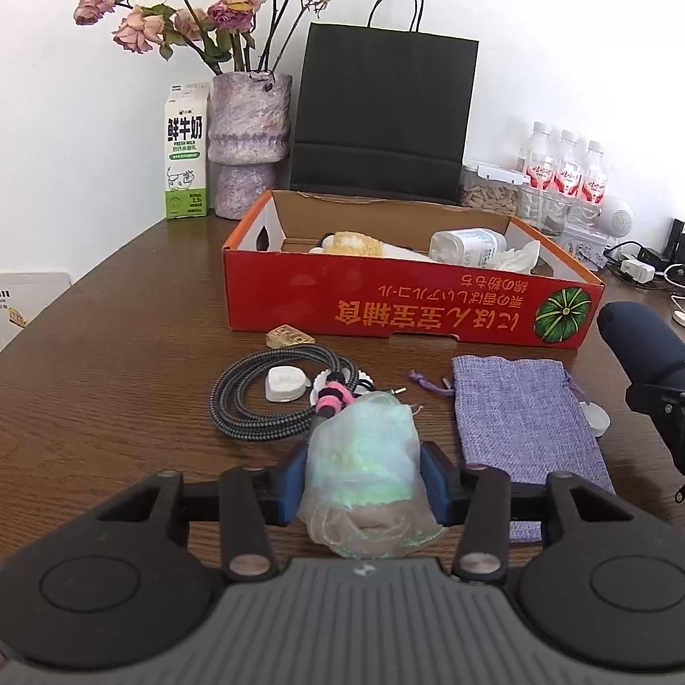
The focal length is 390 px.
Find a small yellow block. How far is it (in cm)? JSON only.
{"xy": [289, 335], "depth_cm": 29.2}
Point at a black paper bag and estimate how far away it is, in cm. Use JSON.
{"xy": [385, 105], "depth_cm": 49.1}
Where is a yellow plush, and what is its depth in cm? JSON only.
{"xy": [351, 243], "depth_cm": 34.1}
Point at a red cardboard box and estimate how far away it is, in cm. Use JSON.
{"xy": [412, 315], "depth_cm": 31.1}
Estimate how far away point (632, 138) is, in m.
0.574
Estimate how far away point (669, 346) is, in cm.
20.2
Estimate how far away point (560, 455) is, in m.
0.220
